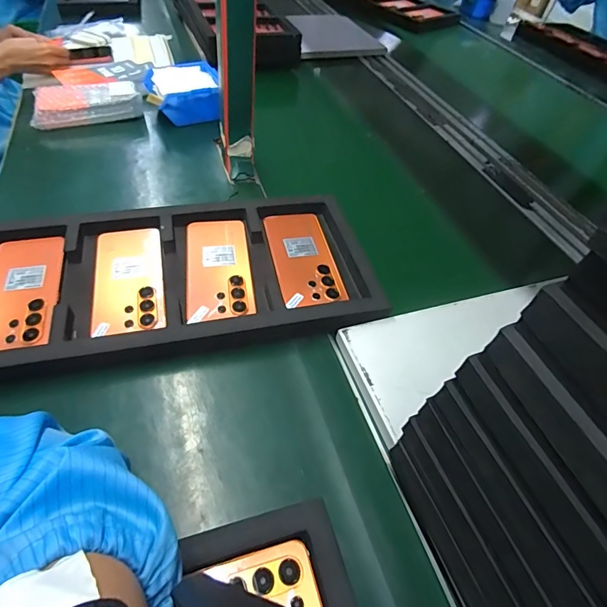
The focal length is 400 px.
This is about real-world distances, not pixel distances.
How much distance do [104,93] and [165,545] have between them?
777 mm

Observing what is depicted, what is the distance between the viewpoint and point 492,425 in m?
0.26

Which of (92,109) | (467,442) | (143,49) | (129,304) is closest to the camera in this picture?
(467,442)

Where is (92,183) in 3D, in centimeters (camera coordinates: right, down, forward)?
(-34.1, -19.3, 61.8)

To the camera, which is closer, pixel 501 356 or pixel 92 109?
pixel 501 356

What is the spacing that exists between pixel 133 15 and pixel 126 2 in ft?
0.29

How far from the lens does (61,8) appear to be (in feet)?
3.52

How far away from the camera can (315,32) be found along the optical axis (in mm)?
1236

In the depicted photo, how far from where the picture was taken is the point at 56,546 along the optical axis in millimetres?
172

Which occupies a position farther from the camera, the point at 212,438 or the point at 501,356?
the point at 212,438

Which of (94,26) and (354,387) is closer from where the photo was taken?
(354,387)

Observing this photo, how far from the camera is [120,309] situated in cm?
43.2

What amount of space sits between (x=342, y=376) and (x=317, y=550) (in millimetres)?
172

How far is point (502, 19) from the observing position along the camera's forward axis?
1393 mm

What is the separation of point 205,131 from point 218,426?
563mm

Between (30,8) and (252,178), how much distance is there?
5.192ft

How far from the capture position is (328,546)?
1.035 ft

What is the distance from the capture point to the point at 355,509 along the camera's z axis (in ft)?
1.19

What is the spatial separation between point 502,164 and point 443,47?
921 millimetres

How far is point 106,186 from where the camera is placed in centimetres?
61.0

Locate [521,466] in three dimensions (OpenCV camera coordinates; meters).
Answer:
(0.123, 0.092, 0.244)

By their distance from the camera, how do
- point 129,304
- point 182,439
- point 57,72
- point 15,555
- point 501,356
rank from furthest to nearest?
point 57,72
point 129,304
point 182,439
point 501,356
point 15,555

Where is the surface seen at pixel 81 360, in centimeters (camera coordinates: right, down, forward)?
(-21.9, 5.5, 38.4)
